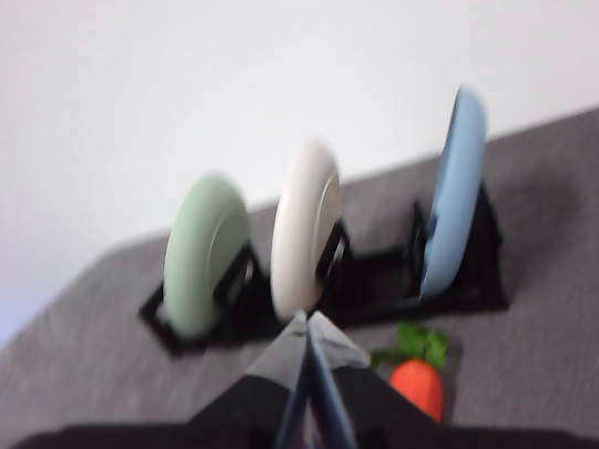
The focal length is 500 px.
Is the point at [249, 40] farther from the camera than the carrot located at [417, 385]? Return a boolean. true
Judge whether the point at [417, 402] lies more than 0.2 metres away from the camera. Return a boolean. true
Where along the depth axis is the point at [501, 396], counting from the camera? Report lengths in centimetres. 37.2
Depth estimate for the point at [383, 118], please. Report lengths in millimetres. 791
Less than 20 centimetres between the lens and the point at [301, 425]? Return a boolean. true
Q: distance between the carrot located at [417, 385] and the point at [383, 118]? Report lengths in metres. 0.512
